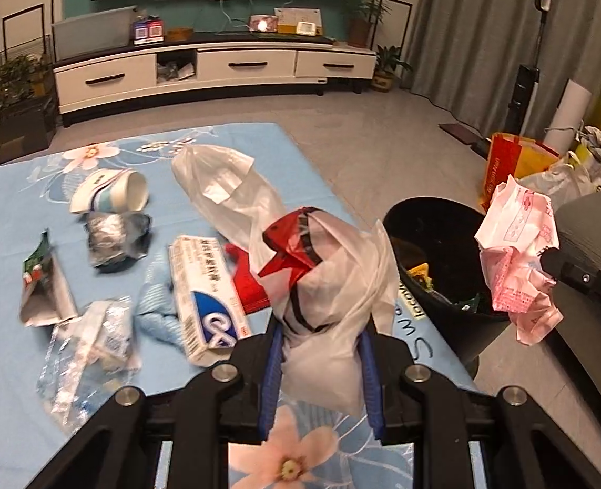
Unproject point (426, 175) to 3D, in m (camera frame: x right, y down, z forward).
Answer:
(0.579, -0.318, 1.386)

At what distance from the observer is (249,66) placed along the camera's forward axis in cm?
167.6

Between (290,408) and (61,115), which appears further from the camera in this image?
(61,115)

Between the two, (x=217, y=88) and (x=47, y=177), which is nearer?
(x=47, y=177)

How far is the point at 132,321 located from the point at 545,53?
222.9 centimetres

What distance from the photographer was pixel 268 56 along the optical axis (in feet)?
5.492

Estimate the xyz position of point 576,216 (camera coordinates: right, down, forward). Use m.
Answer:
(0.689, -0.064, 0.591)

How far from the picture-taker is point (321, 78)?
190.7cm

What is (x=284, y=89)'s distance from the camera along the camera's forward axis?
1909 millimetres

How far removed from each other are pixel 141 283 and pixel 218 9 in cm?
199.5

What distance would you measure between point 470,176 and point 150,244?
1554 mm

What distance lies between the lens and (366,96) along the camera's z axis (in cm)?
213.1

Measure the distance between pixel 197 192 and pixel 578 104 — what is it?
6.104 feet

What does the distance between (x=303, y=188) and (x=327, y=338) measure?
1.182 feet

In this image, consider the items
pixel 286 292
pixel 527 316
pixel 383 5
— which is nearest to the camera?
pixel 286 292

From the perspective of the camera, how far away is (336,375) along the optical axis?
0.092 meters

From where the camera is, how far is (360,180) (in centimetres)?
127.1

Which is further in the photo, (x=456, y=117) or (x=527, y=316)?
(x=456, y=117)

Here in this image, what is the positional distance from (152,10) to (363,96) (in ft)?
5.149

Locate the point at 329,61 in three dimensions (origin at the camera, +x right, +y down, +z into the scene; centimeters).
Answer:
(17.7, -117.8, 184.2)

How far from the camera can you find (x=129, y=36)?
1.328 meters

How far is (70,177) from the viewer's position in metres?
0.406

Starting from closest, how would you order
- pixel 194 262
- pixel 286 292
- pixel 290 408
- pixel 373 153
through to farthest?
1. pixel 286 292
2. pixel 290 408
3. pixel 194 262
4. pixel 373 153
